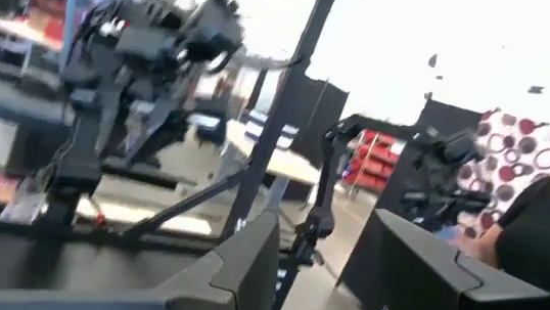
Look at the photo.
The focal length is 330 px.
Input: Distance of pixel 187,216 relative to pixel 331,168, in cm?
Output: Estimated: 44.8 cm.
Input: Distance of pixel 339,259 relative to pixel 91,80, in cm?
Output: Estimated: 349.1 cm.
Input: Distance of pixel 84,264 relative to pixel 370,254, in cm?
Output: Estimated: 249.6 cm.
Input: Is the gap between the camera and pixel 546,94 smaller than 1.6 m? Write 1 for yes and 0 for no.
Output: 0
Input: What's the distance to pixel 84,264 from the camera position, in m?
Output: Maybe 0.614 m.
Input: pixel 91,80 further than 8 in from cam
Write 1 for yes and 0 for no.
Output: 1
